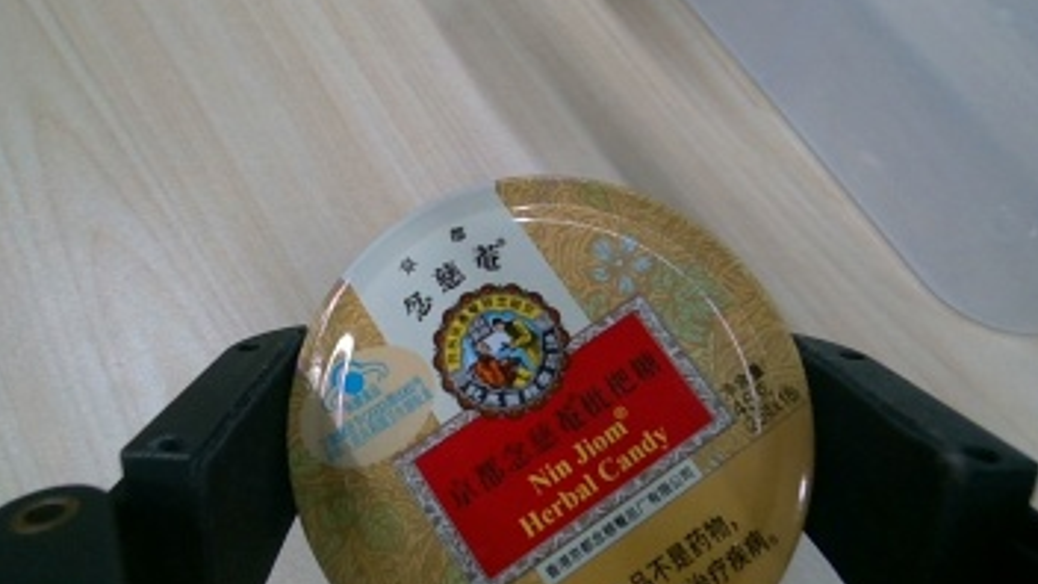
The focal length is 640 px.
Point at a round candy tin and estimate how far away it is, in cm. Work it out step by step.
Pixel: (549, 438)
Opposite edges: (293, 423), (809, 423)
Size in the image = 809 - 293 = 516 px
Physical size ~ 5.8 cm
Distance = focal length * physical size / size in the image = 640 * 5.8 / 516 = 7.2 cm
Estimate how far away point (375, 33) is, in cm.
17.2
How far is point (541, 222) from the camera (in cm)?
7.7
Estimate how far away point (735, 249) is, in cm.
15.7
